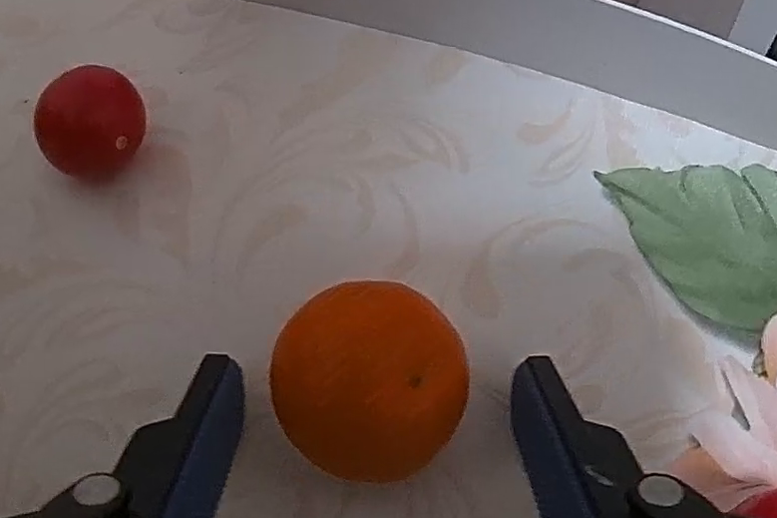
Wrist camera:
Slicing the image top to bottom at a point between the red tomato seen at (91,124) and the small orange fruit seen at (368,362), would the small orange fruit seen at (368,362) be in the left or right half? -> right
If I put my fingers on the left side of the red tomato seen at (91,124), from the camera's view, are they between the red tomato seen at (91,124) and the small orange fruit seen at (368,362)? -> no
